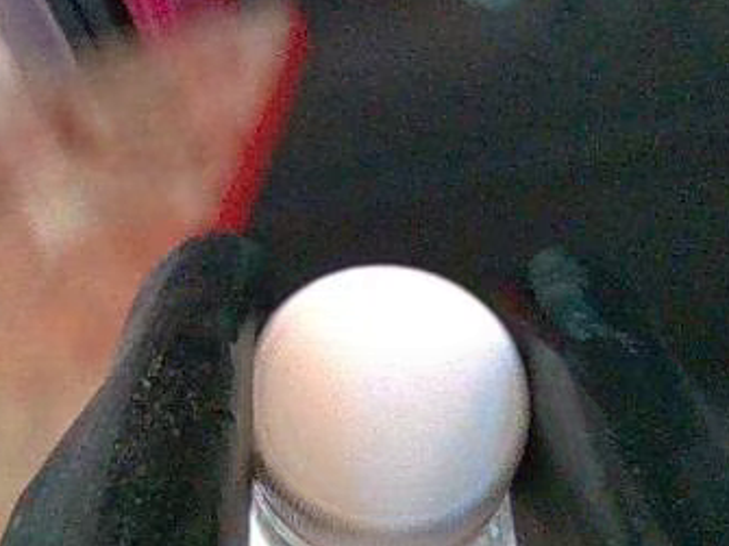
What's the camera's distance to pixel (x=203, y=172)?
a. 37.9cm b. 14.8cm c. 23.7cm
a.
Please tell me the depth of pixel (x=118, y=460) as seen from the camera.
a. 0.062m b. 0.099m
a.
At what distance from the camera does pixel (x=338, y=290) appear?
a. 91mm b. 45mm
a.
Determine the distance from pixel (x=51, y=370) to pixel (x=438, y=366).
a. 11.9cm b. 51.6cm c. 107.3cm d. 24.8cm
d.
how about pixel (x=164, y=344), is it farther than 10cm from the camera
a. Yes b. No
b.
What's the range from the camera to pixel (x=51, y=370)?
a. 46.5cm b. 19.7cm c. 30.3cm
c.
